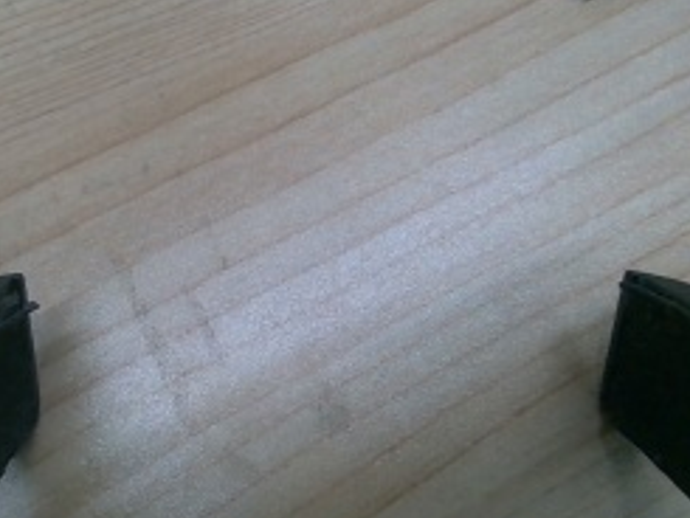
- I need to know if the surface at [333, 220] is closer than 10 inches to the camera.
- Yep
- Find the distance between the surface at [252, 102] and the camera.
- 4.6 inches
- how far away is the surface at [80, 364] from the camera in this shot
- 3.8 inches
